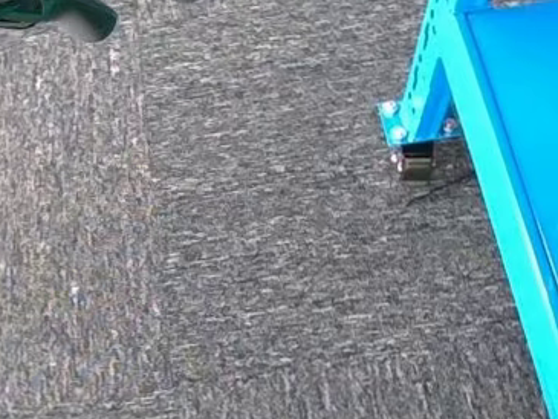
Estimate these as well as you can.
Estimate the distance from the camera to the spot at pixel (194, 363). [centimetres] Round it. Roughly 26 centimeters
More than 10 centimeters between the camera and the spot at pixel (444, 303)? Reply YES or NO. YES
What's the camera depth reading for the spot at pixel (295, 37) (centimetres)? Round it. Roughly 32 centimeters
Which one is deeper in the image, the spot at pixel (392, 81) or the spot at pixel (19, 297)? The spot at pixel (392, 81)
